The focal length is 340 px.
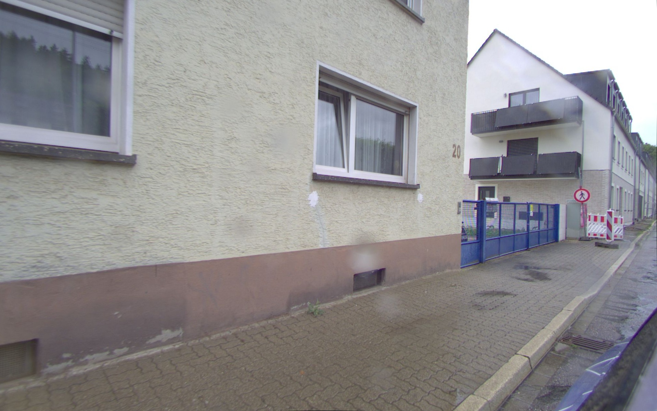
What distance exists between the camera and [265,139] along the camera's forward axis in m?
3.79

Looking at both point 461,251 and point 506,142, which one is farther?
point 506,142

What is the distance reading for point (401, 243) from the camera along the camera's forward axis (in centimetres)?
571

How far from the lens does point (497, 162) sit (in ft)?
68.6

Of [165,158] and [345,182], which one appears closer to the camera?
[165,158]

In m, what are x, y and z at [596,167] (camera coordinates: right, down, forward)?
(14.93, -1.79, 18.60)

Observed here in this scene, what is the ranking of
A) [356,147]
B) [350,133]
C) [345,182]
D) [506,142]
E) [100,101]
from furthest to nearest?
[506,142], [356,147], [350,133], [345,182], [100,101]

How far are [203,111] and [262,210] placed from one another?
1157 millimetres

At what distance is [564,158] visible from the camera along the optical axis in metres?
18.4

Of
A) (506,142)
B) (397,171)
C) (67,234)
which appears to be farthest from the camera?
(506,142)

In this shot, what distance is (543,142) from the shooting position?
805 inches

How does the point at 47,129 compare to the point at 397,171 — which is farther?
the point at 397,171

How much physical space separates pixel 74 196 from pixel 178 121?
1.03 meters

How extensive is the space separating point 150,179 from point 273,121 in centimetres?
148

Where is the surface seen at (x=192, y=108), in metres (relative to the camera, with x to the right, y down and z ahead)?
(-1.25, -0.85, 3.21)

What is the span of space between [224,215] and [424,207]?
396 cm

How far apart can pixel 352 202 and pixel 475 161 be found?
19.6 metres

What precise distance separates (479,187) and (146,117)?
23565 mm

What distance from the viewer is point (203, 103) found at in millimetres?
3284

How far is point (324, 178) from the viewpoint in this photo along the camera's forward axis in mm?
4420

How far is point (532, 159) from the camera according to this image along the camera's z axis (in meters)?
19.6

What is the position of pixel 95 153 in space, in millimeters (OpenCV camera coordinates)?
(-1792, -361, 2660)

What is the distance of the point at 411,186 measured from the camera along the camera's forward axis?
5.83 m
